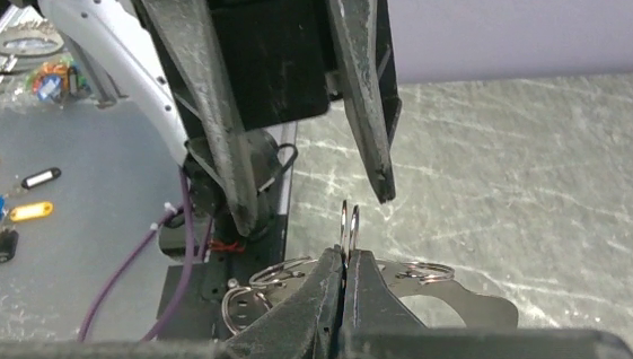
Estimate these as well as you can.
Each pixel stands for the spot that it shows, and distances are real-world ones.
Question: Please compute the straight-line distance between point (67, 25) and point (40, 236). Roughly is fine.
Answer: ~27 cm.

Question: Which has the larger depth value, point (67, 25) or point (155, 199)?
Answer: Point (155, 199).

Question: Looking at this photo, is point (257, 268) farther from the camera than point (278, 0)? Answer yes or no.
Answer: Yes.

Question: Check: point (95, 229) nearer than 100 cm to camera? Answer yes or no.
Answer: Yes.

